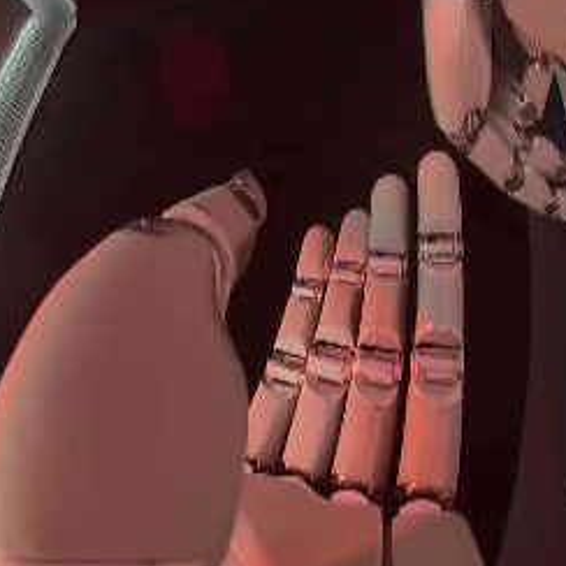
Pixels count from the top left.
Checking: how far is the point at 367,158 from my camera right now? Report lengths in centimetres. 70.1 centimetres
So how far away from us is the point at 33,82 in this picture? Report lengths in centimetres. 100.2 centimetres
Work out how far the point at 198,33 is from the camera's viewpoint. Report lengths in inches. 36.1 inches
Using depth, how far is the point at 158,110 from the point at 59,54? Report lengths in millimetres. 861 millimetres
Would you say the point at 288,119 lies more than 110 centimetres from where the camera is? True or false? false
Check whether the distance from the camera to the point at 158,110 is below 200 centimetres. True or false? true
